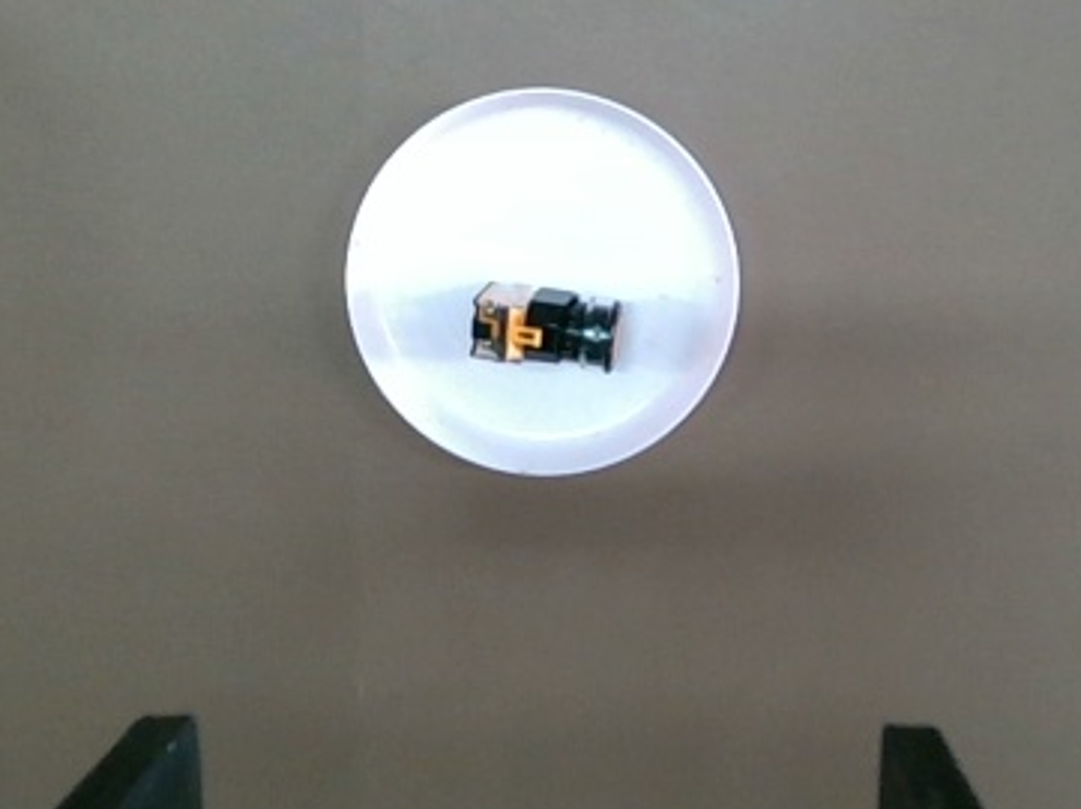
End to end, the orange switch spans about 6 cm.
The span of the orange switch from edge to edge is 3 cm.
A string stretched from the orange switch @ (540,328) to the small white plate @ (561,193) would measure 7 cm.
